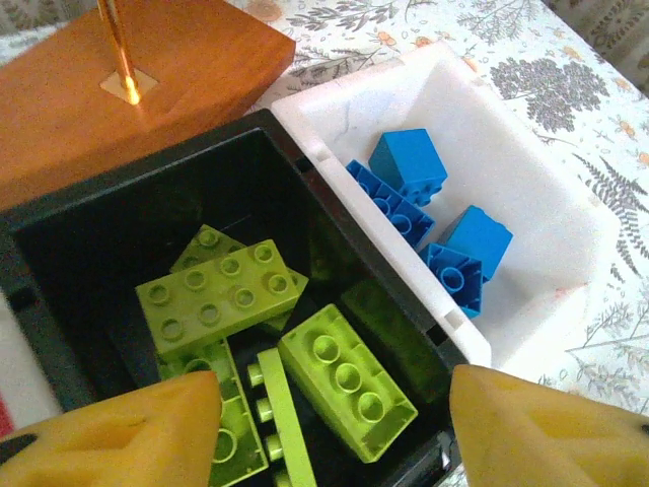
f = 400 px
Seen by the camera, which item is not farther left, the blue brick at (458,271) or the lime green lego at (330,362)? The blue brick.
A speaker who always confuses left and right asks for 'the left one' of the lime green lego at (330,362) and the green brick at (195,306) in this picture. Which do they actually want, the lime green lego at (330,362) or the green brick at (195,306)? The lime green lego.
As a diptych made by cutting this image in two, which panel shows the green brick at (195,306), right or left? Left.
If a fog effect that thickens with distance were added to this image, which of the blue lego at (404,159) or the green brick at (195,306) would stay more clearly visible? The green brick.
Would swinging the camera right bring the blue brick at (458,271) closer to the middle of the image? Yes.
